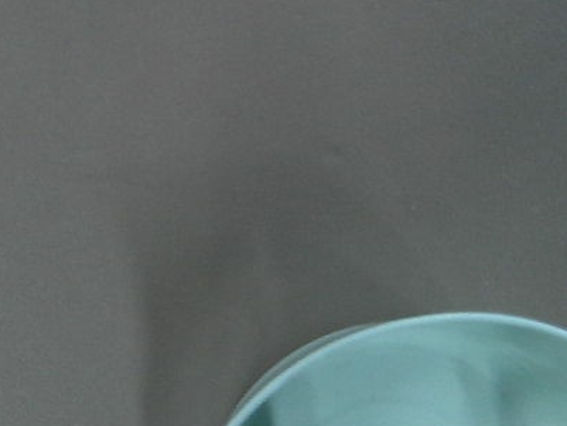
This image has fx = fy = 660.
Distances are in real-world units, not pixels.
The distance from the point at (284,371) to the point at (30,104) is 9.4 cm.
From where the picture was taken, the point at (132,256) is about 16.8 cm away.
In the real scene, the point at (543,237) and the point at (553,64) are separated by 4.7 cm, point to point.
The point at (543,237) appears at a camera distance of 18.5 cm.
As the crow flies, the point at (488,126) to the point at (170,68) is 8.6 cm.
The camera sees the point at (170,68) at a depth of 16.8 cm.
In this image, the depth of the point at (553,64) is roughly 18.4 cm.
